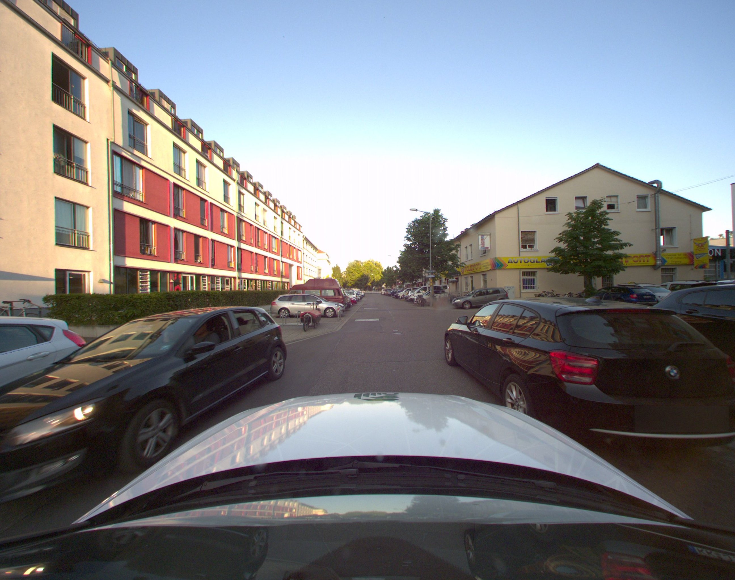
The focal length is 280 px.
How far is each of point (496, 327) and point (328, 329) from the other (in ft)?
26.9

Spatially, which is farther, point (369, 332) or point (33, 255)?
point (33, 255)

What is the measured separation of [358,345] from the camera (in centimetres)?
780

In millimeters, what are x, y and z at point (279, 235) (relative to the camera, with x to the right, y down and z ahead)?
(-15388, -8691, 45380)

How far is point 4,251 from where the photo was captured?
1163cm

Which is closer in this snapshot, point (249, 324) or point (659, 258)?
point (249, 324)

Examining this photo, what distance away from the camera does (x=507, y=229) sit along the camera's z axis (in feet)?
78.7

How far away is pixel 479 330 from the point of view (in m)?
4.01

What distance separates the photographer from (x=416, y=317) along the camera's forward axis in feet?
50.1

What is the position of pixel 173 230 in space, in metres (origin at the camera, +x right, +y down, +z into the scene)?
(-15.77, -4.49, 21.80)

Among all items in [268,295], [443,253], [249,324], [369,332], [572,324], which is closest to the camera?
[572,324]

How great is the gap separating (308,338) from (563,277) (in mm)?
23878

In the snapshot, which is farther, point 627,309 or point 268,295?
point 268,295

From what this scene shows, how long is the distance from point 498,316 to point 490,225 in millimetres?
24122

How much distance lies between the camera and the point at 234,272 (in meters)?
30.9

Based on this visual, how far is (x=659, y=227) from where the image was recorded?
23449 millimetres

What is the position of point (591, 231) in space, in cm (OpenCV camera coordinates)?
(1569, -403, 1975)

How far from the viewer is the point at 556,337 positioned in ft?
8.64

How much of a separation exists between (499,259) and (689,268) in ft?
53.9

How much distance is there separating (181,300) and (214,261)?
642 inches

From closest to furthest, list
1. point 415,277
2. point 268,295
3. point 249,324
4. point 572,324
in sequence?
point 572,324 → point 249,324 → point 268,295 → point 415,277

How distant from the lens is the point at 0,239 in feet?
37.7

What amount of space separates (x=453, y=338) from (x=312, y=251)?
236 ft
